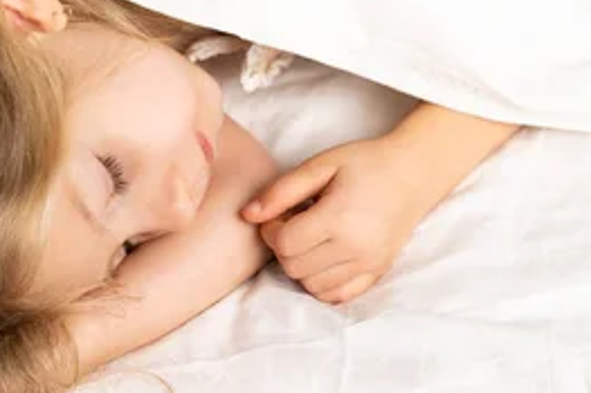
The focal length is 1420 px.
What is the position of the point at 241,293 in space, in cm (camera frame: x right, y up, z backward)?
(-4, -6, -93)

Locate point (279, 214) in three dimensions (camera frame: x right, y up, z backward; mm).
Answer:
(-10, -12, -934)

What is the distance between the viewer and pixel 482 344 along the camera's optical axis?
0.81 metres

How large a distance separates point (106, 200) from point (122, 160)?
30mm

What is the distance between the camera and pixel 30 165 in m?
0.82

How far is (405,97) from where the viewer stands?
1.03 meters

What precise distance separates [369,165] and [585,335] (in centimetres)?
19

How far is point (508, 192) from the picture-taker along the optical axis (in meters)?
0.93

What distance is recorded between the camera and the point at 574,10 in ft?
3.21

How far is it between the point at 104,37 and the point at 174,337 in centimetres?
21

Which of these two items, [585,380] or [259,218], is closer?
[585,380]

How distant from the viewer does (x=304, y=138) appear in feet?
3.31

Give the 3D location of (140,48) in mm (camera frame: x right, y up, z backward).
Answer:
(-103, 98, -938)

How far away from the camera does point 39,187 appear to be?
820 mm

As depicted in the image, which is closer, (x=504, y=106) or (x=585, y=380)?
(x=585, y=380)

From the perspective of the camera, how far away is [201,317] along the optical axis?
0.91 metres

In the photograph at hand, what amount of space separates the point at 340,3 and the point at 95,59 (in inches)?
6.6

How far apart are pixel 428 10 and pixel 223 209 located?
0.62 feet

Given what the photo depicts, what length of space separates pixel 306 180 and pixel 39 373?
22cm

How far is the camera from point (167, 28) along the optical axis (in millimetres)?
1004
